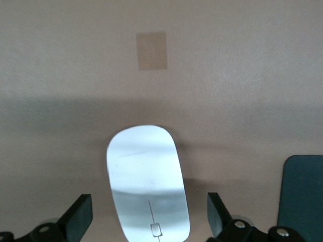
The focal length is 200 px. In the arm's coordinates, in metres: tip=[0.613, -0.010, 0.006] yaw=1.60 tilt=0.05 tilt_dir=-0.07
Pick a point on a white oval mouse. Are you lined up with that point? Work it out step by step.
White oval mouse: at (147, 182)
Spot straight below the gripper: (150, 196)
Offset right in the image ~ -0.002 m
Offset up in the image ~ 0.014 m
Image right, in the arm's axes = (cos(yaw), sin(yaw)) = (cos(1.60), sin(1.60)) = (-0.029, 1.000)
Image up, in the arm's axes = (-sin(yaw), cos(yaw)) = (-1.000, -0.029)
Move = offset right * image right + offset up * image up = -0.002 * (-0.029, 1.000) + 0.014 * (-1.000, -0.029) = (-0.014, -0.002) m
Goal = tip + move = (0.613, -0.010) + (-0.014, -0.002) = (0.599, -0.012) m
Length of the move = sqrt((-0.014)**2 + (-0.002)**2) = 0.014 m
Lined up (within 0.02 m)? 0.014 < 0.02, so yes
